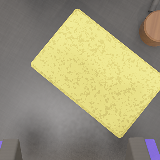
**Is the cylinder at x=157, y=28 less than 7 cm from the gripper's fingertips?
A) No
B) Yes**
A)

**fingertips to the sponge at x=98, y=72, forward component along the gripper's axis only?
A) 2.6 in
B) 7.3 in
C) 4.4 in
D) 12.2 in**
A)

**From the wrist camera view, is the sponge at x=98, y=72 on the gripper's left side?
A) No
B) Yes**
A)

